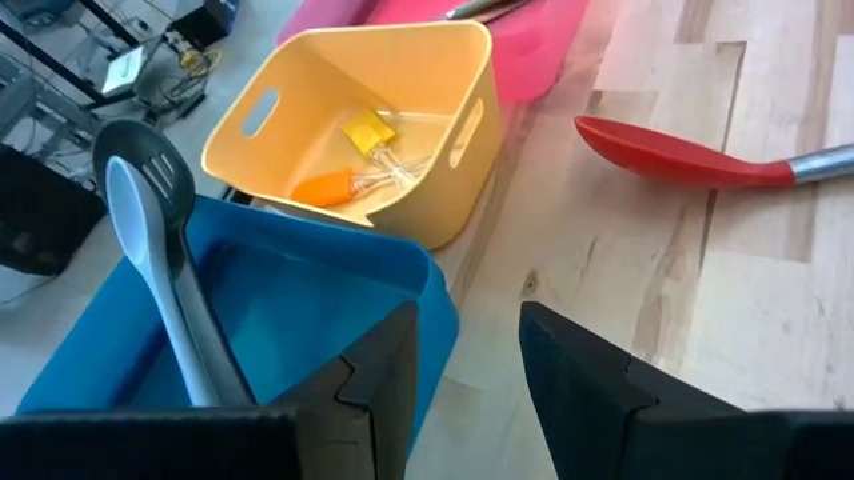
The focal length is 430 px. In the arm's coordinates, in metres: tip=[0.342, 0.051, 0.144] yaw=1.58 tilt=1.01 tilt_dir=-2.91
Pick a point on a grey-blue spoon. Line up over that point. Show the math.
Grey-blue spoon: pixel (152, 260)
Where the gripper would land: (545, 434)
Gap right in the picture ≈ -0.229 m
Gap up in the picture ≈ 0.108 m
Picture right, in the arm's axes = (cos(yaw), sin(yaw)) = (cos(1.58), sin(1.58)) = (-0.009, 1.000)
Picture up, in the arm's axes = (-sin(yaw), cos(yaw)) = (-1.000, -0.009)
Move = gap right × picture right + gap up × picture up = -0.229 × (-0.009, 1.000) + 0.108 × (-1.000, -0.009) = (-0.106, -0.230) m
Goal = tip + move = (0.342, 0.051) + (-0.106, -0.230) = (0.236, -0.179) m
Length of the move = √((-0.106)² + (-0.230)²) = 0.253 m
Lined up before moving (within 0.02 m)? 0.253 ≥ 0.02, so no
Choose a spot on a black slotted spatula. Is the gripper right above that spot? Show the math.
Black slotted spatula: pixel (134, 147)
Where the gripper would land: (545, 434)
Gap right in the picture ≈ -0.267 m
Gap up in the picture ≈ 0.204 m
Picture right, in the arm's axes = (cos(yaw), sin(yaw)) = (cos(1.58), sin(1.58)) = (-0.009, 1.000)
Picture up, in the arm's axes = (-sin(yaw), cos(yaw)) = (-1.000, -0.009)
Move = gap right × picture right + gap up × picture up = -0.267 × (-0.009, 1.000) + 0.204 × (-1.000, -0.009) = (-0.202, -0.269) m
Goal = tip + move = (0.342, 0.051) + (-0.202, -0.269) = (0.140, -0.218) m
Length of the move = √((-0.202)² + (-0.269)²) = 0.336 m
Lined up (within 0.02 m)? 0.336 ≥ 0.02, so no
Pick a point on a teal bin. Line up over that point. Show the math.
Teal bin: pixel (335, 287)
Where the gripper would land: (545, 434)
Gap right in the picture ≈ -0.132 m
Gap up in the picture ≈ 0.108 m
Picture right, in the arm's axes = (cos(yaw), sin(yaw)) = (cos(1.58), sin(1.58)) = (-0.009, 1.000)
Picture up, in the arm's axes = (-sin(yaw), cos(yaw)) = (-1.000, -0.009)
Move = gap right × picture right + gap up × picture up = -0.132 × (-0.009, 1.000) + 0.108 × (-1.000, -0.009) = (-0.107, -0.133) m
Goal = tip + move = (0.342, 0.051) + (-0.107, -0.133) = (0.235, -0.082) m
Length of the move = √((-0.107)² + (-0.133)²) = 0.171 m
Lined up before moving (within 0.02 m)? 0.171 ≥ 0.02, so no
